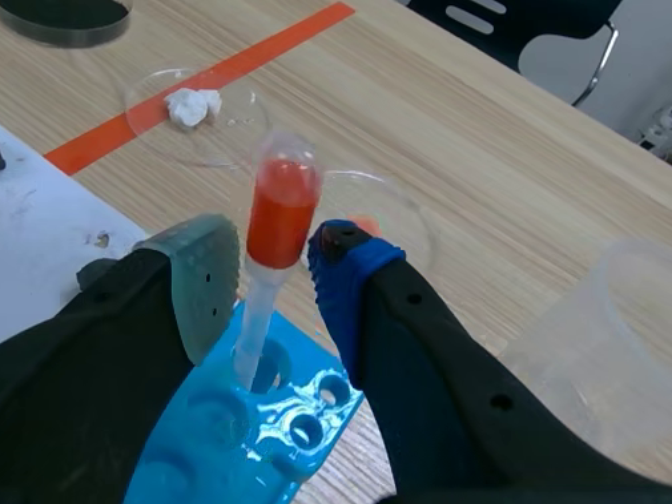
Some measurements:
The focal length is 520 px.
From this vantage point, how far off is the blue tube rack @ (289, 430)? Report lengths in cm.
Somewhere near 15.3 centimeters.

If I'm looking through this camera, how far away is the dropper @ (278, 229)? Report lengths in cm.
9.8 centimeters from the camera.

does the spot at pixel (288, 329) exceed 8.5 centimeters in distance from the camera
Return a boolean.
True

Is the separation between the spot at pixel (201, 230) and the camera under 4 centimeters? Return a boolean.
False

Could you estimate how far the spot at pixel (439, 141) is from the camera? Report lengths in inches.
Its depth is about 15.3 inches.

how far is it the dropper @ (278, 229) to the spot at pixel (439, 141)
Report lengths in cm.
The distance is about 31.4 centimeters.

